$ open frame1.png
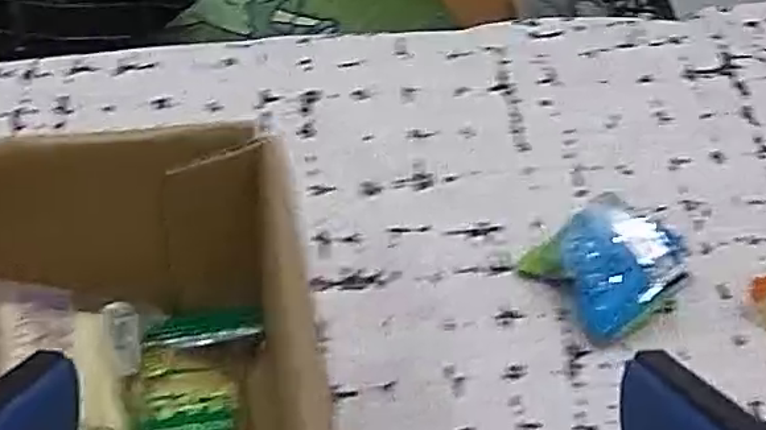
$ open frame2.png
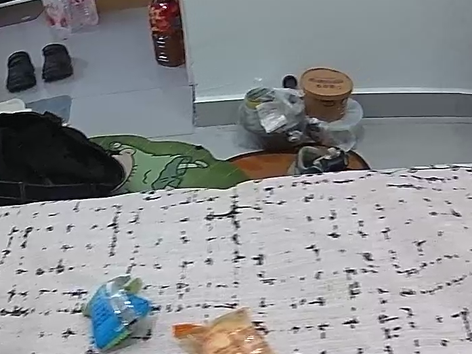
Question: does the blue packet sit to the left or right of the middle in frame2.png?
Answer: left

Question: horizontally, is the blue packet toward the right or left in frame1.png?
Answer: right

